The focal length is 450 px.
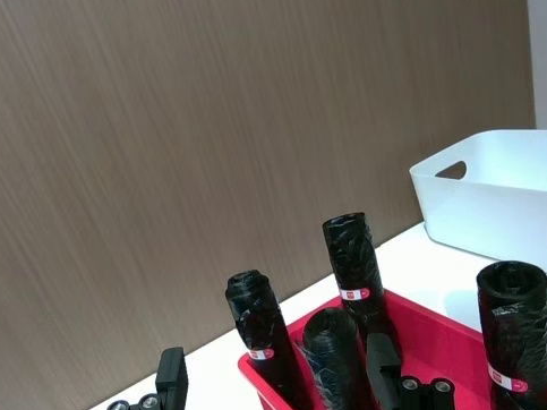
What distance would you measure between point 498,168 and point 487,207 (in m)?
0.219

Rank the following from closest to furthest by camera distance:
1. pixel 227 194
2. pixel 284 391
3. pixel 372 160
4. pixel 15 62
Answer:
pixel 284 391, pixel 15 62, pixel 227 194, pixel 372 160

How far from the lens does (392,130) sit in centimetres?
70.0

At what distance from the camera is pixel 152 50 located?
51.4 cm

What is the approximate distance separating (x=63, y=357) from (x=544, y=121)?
889 mm

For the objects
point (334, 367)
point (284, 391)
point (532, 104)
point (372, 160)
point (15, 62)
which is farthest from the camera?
point (532, 104)

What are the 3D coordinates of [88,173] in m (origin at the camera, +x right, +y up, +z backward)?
(-0.211, 0.036, -0.501)

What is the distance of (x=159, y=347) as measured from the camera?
57.0cm

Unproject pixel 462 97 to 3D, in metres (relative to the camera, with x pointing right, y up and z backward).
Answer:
(0.318, 0.180, -0.762)

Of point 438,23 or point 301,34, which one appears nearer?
point 301,34

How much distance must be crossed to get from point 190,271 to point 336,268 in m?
0.215

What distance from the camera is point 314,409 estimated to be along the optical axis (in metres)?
0.440

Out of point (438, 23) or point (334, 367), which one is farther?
point (438, 23)

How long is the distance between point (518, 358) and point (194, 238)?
1.274ft

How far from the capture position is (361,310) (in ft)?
1.472

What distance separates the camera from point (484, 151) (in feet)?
2.438

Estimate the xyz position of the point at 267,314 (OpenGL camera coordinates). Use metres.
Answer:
(-0.005, -0.096, -0.392)

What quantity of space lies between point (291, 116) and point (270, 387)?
14.15 inches

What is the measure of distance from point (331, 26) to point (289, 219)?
10.75 inches

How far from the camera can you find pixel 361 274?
1.447 ft

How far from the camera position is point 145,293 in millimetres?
551

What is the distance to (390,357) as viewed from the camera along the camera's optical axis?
0.160 metres
